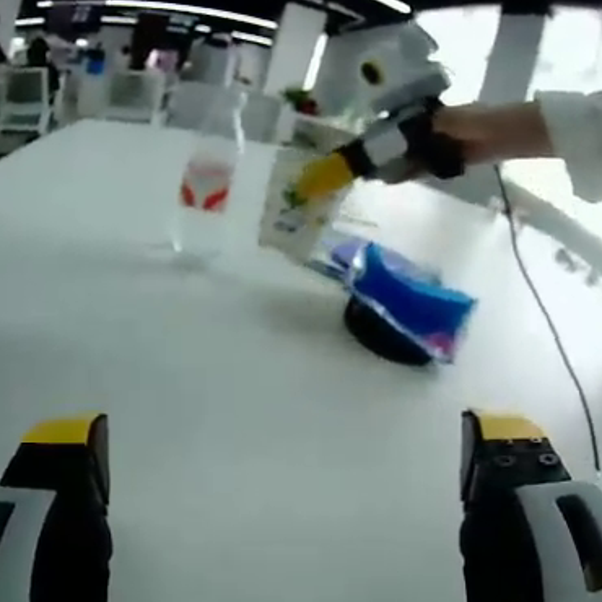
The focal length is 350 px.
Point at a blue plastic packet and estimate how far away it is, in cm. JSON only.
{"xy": [427, 313], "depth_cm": 30.8}
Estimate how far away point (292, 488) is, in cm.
17.0
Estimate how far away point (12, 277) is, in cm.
25.0
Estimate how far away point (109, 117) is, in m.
2.184
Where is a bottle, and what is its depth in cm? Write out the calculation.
Location: (199, 226)
Edges: (186, 166), (233, 176)
Span in pixels = sqrt((233 - 186)^2 + (176 - 166)^2) = 48 px
Physical span ≈ 4.4 cm
Depth = focal length * physical span / span in pixels = 350 * 4.4 / 48 = 32.1 cm
